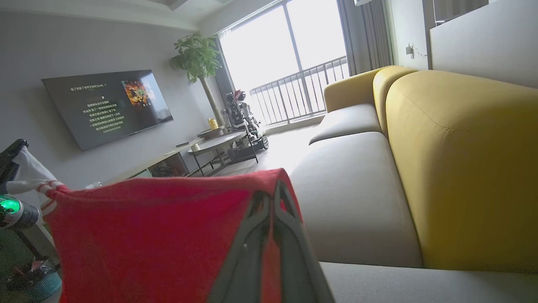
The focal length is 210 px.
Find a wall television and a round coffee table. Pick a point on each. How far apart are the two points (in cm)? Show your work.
Wall television: at (109, 105), depth ≈ 229.9 cm
Round coffee table: at (218, 144), depth ≈ 245.1 cm
Offset in the image plane ≈ 127.1 cm
Depth offset = 245.1 − 229.9 = 15.2 cm
Distance = √(offset in the image plane² + depth offset²) = √(127.1² + 15.2²) = 128.0 cm
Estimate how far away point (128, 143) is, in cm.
247.5
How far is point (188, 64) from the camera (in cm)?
323.7
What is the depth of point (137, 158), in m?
2.545
